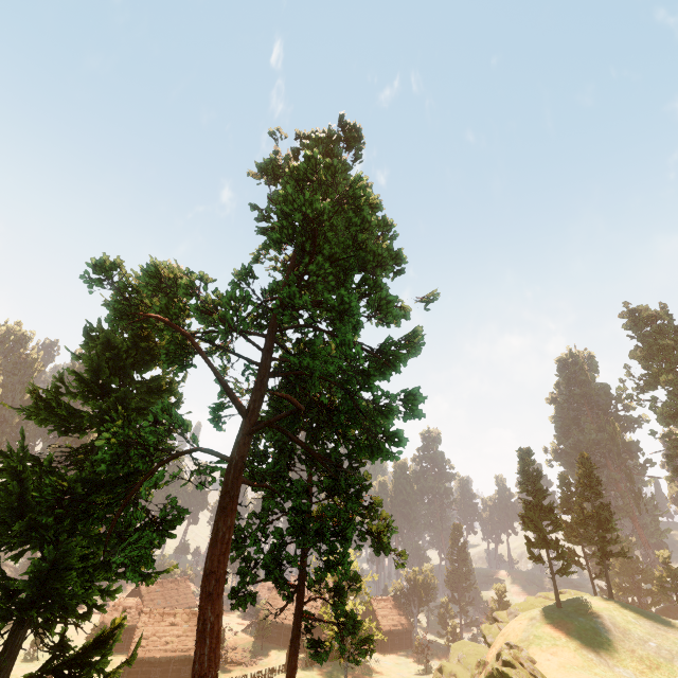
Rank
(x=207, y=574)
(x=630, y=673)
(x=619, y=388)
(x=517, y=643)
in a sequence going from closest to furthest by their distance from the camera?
(x=207, y=574)
(x=630, y=673)
(x=517, y=643)
(x=619, y=388)

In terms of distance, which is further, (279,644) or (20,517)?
(279,644)

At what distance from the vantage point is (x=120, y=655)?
177ft

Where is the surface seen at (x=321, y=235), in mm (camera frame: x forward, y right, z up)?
(15781, -814, 4808)

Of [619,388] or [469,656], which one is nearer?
[469,656]

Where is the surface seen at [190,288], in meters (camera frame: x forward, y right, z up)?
(15.67, -6.88, 2.33)

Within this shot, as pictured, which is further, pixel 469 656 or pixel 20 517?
pixel 469 656

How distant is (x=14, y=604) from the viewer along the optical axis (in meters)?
12.2

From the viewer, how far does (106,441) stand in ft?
45.0

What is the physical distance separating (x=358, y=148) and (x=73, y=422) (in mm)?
23405

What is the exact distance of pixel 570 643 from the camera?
30.3 metres

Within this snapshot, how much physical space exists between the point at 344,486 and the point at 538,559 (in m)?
32.6

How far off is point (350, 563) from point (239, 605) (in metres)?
6.38

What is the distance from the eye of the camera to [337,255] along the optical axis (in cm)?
1797

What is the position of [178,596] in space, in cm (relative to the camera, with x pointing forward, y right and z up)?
(7075, -3350, -5384)

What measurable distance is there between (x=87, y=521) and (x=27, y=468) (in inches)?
203

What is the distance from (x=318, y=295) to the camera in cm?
2242

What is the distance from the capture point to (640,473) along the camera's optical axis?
74.4m

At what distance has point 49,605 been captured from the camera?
1349cm

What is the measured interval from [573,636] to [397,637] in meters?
50.0

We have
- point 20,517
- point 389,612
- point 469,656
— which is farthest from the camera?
point 389,612

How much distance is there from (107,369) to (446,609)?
87.2m

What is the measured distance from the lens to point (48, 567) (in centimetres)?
1243
